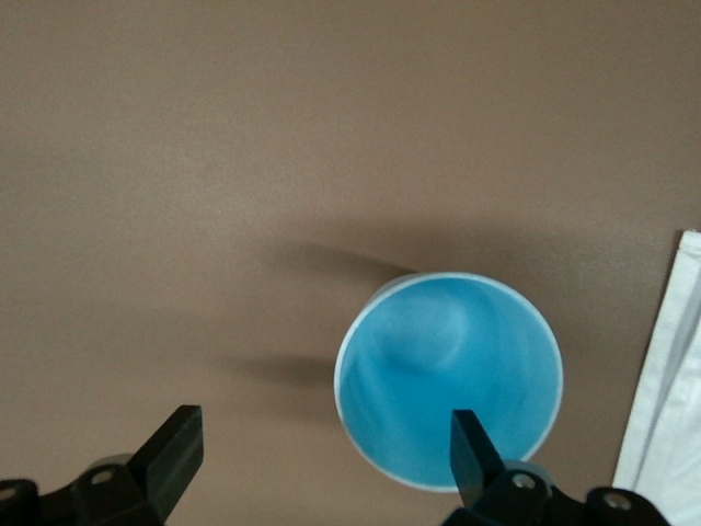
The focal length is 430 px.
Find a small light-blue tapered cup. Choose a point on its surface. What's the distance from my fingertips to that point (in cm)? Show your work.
Where the fingertips would meet: at (327, 428), depth ≈ 16.4 cm
Small light-blue tapered cup: at (444, 342), depth ≈ 22.5 cm
Ahead = object depth − fingertip depth = 22.5 − 16.4 = 6.1 cm
Right of the fingertips ≈ 5.8 cm
Down from the fingertips ≈ -2.3 cm
Total distance = √(ahead² + right² + down²) = √(6.1² + 5.8² + (-2.3)²) = 8.7 cm
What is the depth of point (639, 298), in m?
0.223
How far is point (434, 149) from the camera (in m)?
0.218
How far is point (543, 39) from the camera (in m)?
0.212
